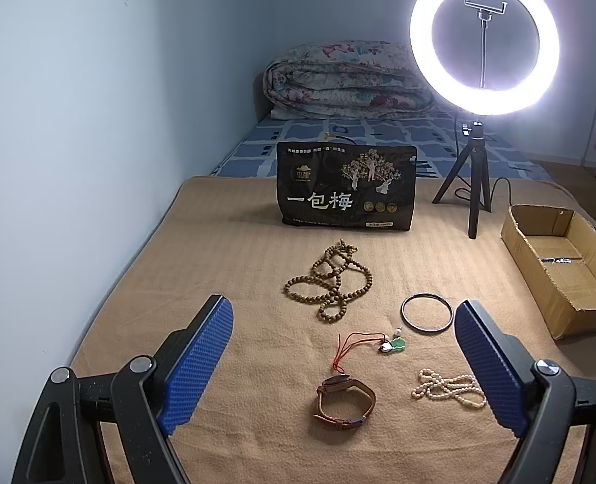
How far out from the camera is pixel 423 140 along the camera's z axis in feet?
3.14

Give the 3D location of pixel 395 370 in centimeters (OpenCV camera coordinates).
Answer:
(10.4, 14.4, 31.5)

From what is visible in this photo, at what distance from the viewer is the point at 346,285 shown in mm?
434

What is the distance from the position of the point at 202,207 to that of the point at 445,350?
0.52 metres

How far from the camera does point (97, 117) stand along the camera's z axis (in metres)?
0.39

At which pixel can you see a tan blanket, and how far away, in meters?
(247,261), 0.489 meters

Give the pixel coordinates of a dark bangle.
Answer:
(427,313)

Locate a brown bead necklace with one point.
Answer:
[330,280]

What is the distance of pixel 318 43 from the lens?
3.496ft

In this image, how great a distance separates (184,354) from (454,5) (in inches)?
21.32

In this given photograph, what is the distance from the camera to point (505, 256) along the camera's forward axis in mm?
442

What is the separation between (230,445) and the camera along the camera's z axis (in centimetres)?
26.0

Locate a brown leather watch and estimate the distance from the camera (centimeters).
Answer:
(344,403), 29.2 centimeters

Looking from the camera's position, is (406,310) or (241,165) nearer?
(406,310)

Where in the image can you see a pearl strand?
[449,389]

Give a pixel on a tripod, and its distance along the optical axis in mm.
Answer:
[484,42], 353 mm

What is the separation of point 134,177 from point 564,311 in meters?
0.69

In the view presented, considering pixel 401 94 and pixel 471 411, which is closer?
pixel 471 411

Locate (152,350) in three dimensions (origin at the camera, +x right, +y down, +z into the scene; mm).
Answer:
(-188, 140, 353)

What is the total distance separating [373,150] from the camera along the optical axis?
475 millimetres

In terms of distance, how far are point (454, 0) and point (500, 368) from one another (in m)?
0.52

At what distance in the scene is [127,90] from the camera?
44.7cm
